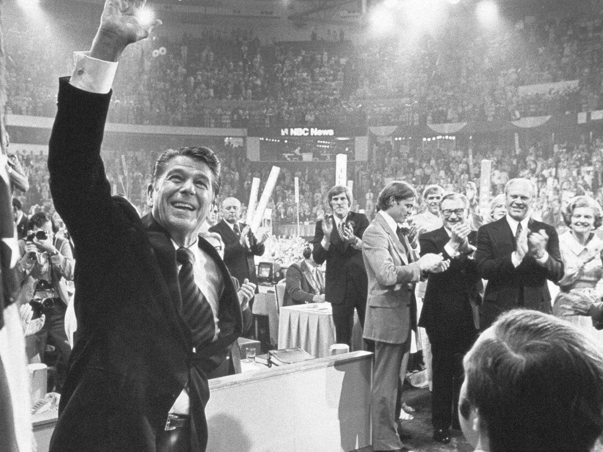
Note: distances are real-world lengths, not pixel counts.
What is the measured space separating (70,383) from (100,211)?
13.5 inches

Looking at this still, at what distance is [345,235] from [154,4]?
15.9 m

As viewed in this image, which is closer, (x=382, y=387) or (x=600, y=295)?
(x=600, y=295)

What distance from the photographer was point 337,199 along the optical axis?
4655 mm

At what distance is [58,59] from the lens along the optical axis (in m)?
16.4

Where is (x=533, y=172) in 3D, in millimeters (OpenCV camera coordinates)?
(5547, -1286, 14441)

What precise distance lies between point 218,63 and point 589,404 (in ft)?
61.0

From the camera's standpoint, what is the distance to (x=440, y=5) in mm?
18219

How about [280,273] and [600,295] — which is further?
[280,273]

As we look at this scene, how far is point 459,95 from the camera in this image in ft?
55.4

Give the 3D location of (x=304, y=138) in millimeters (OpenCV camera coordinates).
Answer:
(87, -2510, 17390)

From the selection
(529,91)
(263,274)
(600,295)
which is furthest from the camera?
(529,91)

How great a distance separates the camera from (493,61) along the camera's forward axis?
1698 cm

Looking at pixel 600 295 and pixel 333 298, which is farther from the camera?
pixel 333 298

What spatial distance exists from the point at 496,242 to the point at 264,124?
14.4 m

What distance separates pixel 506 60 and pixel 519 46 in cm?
50

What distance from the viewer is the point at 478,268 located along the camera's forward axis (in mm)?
3512

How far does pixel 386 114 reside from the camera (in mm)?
17444

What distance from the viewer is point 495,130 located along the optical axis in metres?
15.7

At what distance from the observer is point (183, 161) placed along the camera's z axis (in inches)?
56.4

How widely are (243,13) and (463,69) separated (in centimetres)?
726

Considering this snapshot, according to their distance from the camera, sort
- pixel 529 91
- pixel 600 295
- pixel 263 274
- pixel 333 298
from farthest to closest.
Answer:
1. pixel 529 91
2. pixel 263 274
3. pixel 333 298
4. pixel 600 295

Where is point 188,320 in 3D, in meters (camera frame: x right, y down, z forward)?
(-0.25, 0.21, 1.33)
